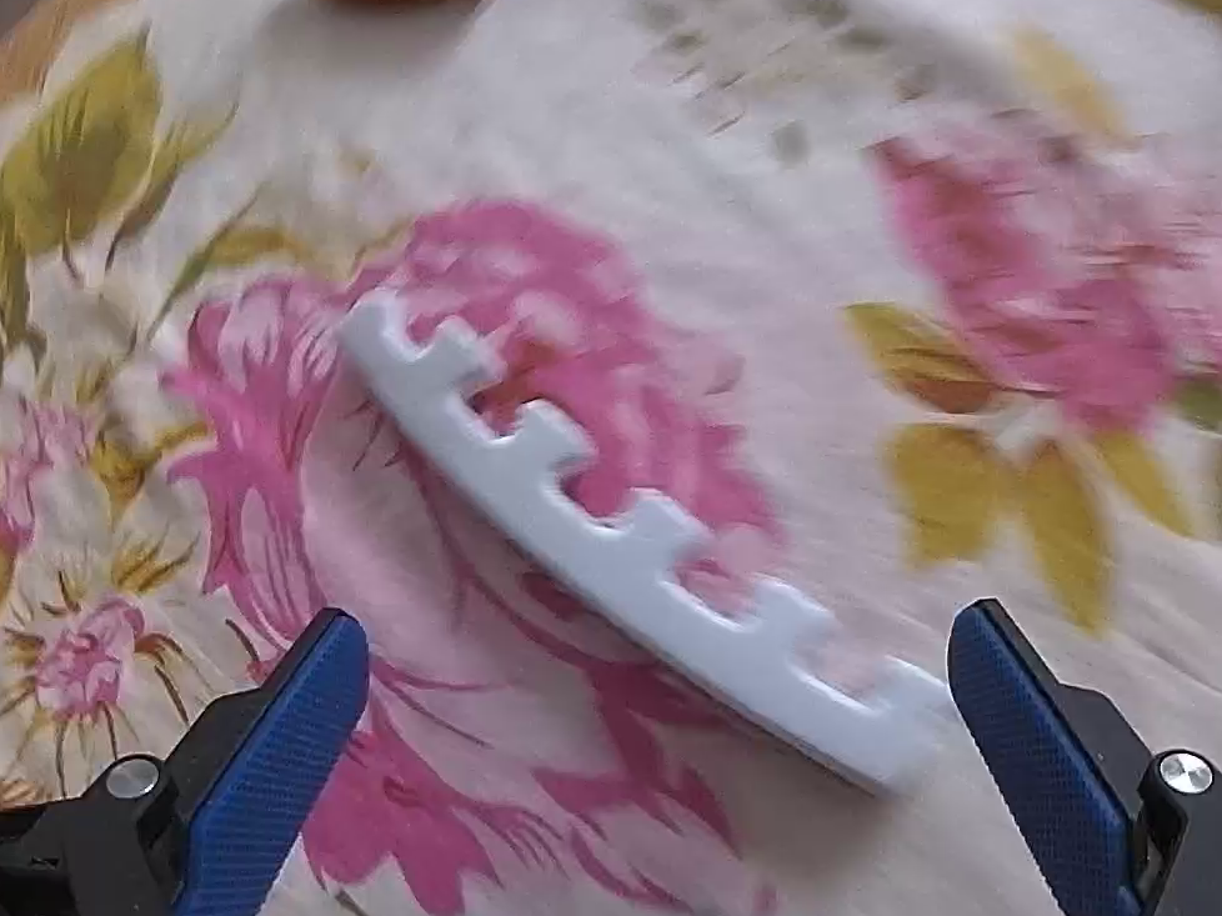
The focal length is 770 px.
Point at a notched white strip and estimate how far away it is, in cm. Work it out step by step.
Location: (626, 545)
Opposite edges: (587, 606), (667, 497)
Size in pixels = sqrt((667 - 587)**2 + (606 - 497)**2) = 135 px
Real size ~ 2.4 cm
Depth = focal length * real size / size in pixels = 770 * 2.4 / 135 = 13.7 cm
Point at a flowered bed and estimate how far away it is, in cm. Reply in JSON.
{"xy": [926, 108], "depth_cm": 18.3}
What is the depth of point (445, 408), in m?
0.150
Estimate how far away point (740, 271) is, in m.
0.169
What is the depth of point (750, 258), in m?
0.171
